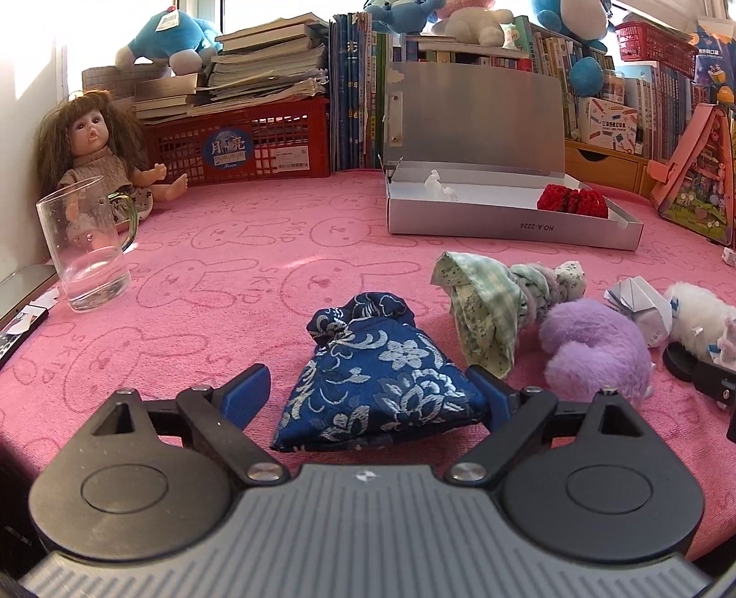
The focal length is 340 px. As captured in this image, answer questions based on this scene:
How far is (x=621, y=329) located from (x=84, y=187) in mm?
361

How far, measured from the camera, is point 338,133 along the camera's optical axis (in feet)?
1.775

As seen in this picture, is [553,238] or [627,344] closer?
[627,344]

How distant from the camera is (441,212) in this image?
30.7 cm

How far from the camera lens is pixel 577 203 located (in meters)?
0.325

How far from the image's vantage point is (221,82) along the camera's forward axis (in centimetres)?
48.3

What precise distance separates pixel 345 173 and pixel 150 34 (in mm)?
462

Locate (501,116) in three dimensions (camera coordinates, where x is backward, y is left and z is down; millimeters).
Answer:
(-498, -226, -291)

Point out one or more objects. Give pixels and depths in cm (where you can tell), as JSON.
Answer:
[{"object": "blue brocade pouch", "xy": [373, 382], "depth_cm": 11.5}, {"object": "purple fluffy toy", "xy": [594, 350], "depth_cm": 13.7}, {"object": "glass mug", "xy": [88, 249]}, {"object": "doll", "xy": [97, 152], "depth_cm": 34.2}, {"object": "open silver box", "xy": [506, 226], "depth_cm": 30.8}]

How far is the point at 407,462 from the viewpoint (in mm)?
128

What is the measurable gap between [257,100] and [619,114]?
644 mm

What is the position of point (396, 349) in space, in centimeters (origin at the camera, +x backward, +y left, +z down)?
(-12.9, -1.1, 2.3)

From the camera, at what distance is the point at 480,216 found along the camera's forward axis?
30.7 cm

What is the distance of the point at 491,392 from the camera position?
11.2 centimetres

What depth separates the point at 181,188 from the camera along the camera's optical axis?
0.434 metres

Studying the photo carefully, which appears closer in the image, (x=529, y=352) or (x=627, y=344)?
(x=627, y=344)

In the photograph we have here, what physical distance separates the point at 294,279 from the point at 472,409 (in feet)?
0.591
